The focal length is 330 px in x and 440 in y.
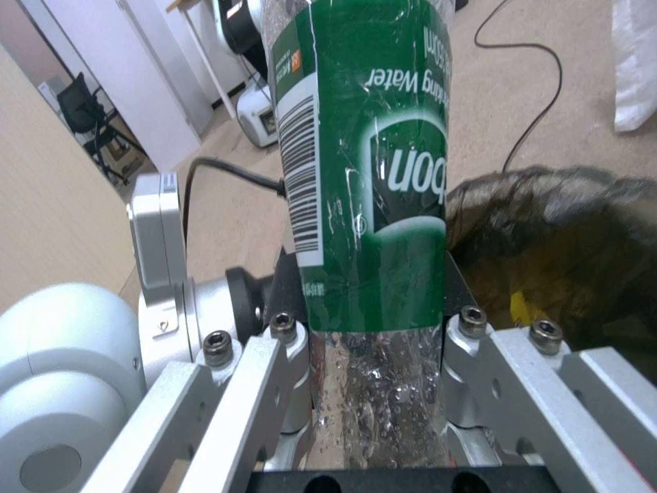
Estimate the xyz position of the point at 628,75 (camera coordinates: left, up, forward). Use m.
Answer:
(-0.661, 0.278, 0.723)

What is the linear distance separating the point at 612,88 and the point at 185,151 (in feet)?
8.710

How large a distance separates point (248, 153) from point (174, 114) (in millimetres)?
973

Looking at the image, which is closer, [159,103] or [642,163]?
[642,163]

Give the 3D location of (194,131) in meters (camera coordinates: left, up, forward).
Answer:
(1.088, 0.691, 2.684)

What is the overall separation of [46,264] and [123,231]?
1.321 feet

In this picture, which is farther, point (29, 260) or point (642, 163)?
point (29, 260)

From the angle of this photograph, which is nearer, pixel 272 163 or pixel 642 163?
pixel 642 163

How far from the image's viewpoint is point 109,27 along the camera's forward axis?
2.252 meters

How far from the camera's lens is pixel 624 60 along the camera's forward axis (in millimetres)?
719

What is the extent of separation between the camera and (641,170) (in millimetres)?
695

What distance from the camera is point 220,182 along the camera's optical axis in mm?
1933

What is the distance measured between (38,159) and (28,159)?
40 millimetres

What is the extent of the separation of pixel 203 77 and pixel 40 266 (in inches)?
84.21

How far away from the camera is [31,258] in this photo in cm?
133.8

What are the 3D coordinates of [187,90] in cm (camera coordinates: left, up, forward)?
(122.6, 100.4, 287.3)

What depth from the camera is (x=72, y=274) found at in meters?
1.466

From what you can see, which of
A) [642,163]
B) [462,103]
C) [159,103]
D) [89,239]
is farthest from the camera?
[159,103]

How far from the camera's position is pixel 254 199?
5.148 feet

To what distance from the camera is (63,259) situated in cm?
144.7

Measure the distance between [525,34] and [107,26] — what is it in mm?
2529

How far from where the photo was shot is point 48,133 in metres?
1.550

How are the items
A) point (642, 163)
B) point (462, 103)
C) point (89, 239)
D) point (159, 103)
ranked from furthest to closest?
1. point (159, 103)
2. point (89, 239)
3. point (462, 103)
4. point (642, 163)
